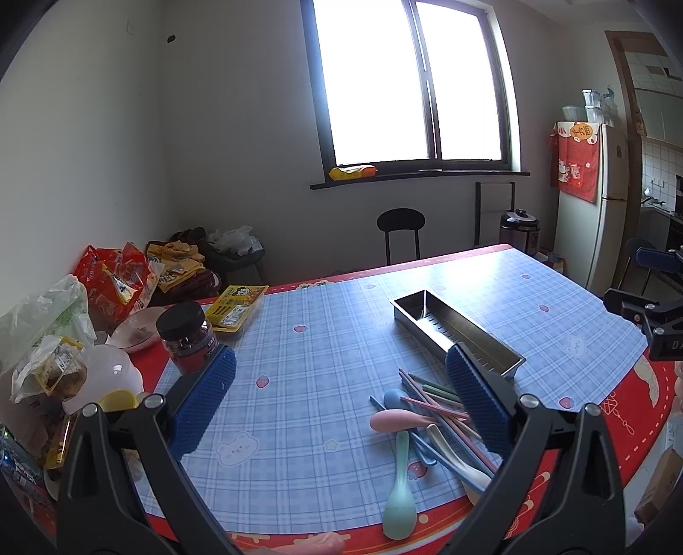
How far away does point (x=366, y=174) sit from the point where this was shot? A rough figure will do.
134 centimeters.
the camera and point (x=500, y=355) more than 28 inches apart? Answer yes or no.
No.
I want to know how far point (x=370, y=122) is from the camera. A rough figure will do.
137 centimeters.
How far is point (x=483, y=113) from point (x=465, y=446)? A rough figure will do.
200 centimeters.
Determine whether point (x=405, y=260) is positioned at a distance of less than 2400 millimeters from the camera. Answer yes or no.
Yes.
